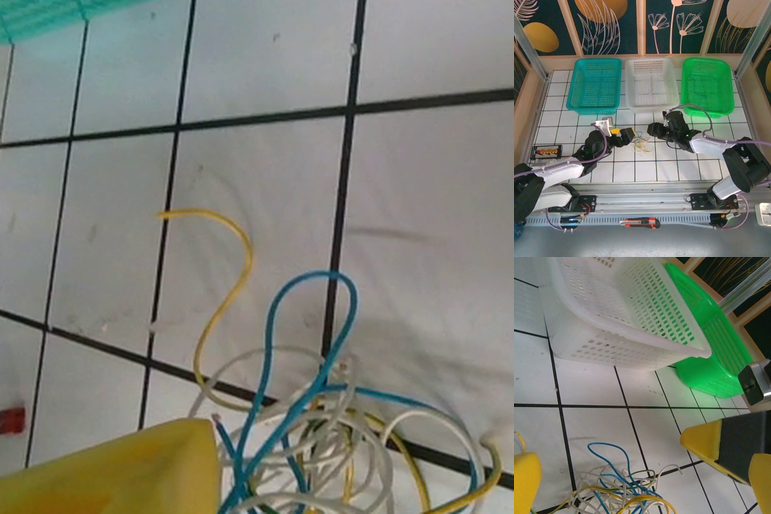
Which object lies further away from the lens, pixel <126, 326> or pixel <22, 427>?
pixel <22, 427>
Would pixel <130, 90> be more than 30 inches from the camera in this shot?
nope
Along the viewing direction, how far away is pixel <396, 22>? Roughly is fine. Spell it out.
eight inches
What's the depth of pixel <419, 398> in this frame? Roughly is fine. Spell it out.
seven inches
